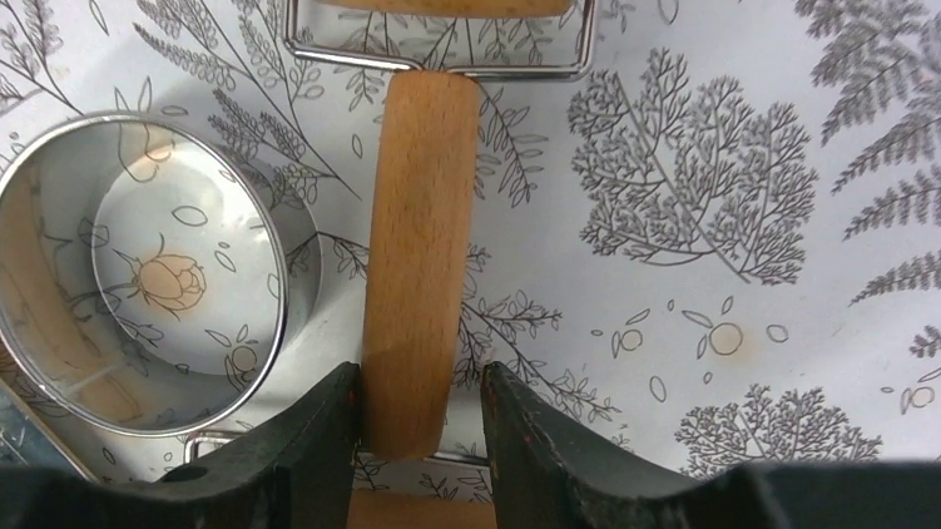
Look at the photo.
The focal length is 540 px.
Figure out the length of the handle at pixel (424, 184). Give it in mm. Number only. 93
How wide is the handle at pixel (424, 184) from the gripper's point of view? Give it in mm. Number only. 23
Camera distance of the handle at pixel (424, 184)? Give it in mm. Number only. 124
